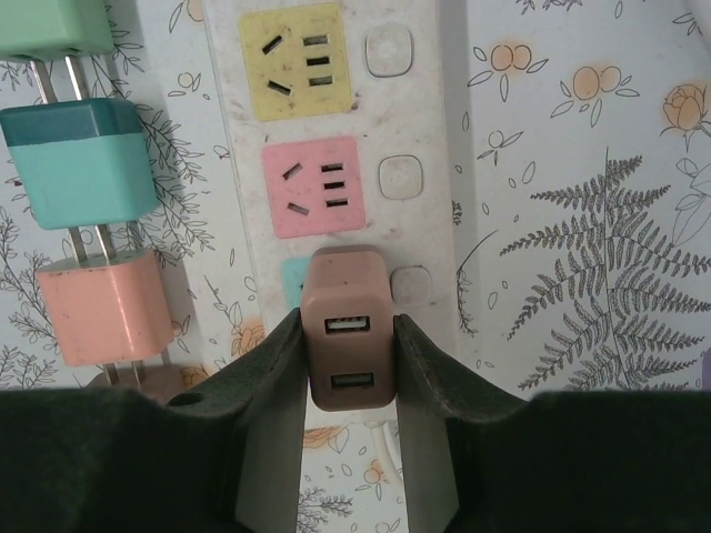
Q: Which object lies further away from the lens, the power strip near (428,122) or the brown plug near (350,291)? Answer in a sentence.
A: Ranking the power strip near (428,122) and the brown plug near (350,291) by depth, the farther comes out as the power strip.
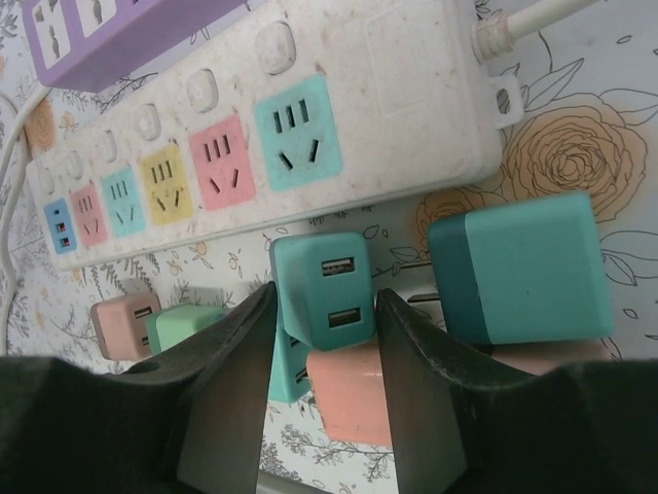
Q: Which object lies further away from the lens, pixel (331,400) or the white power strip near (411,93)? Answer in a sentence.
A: Ranking pixel (331,400) and the white power strip near (411,93) by depth, the farther comes out as pixel (331,400).
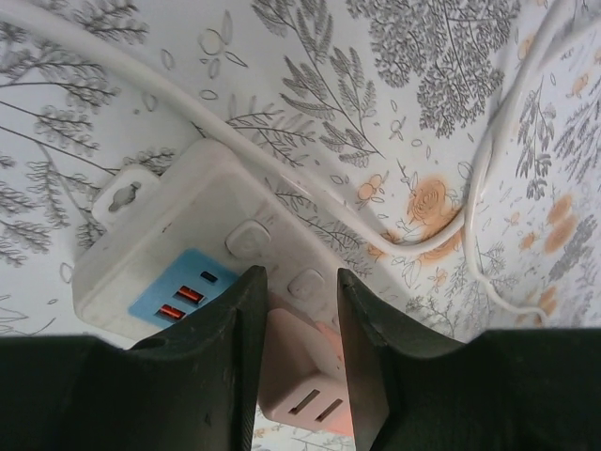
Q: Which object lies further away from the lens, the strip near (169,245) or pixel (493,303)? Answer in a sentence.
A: Ranking the strip near (169,245) and pixel (493,303) by depth, the farther comes out as pixel (493,303).
